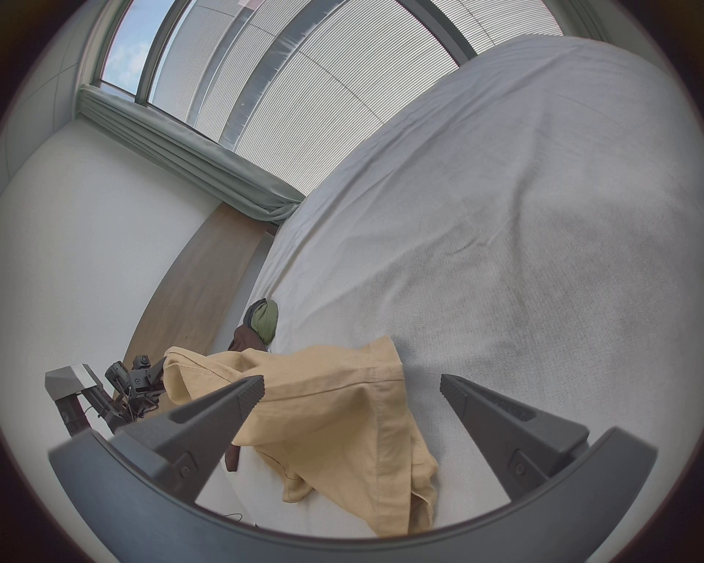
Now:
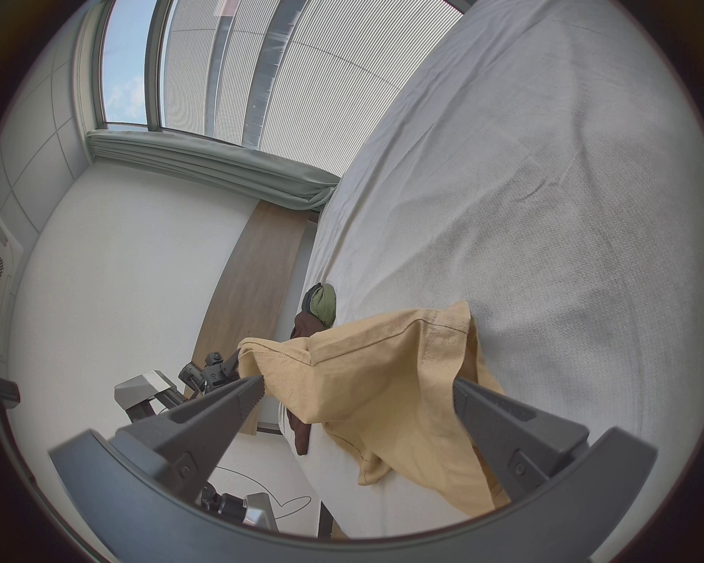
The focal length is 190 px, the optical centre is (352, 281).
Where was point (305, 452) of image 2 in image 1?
[235, 469]
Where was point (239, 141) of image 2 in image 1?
[217, 136]
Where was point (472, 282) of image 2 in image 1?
[396, 321]
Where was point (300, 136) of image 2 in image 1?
[275, 148]
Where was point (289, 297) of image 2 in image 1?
[233, 308]
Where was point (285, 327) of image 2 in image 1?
[224, 339]
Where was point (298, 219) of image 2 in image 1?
[256, 229]
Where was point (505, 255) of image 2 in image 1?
[427, 301]
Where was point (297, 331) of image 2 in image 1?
[236, 344]
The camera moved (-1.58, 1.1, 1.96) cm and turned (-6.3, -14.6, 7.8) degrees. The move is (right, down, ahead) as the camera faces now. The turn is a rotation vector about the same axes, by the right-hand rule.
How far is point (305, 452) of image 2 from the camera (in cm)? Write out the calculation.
In image 1: (235, 469)
Lens distortion: too large to triangulate
Depth ~ 39.9 cm
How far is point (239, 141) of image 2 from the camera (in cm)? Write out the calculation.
In image 1: (217, 136)
Lens distortion: too large to triangulate
Depth ~ 98.0 cm
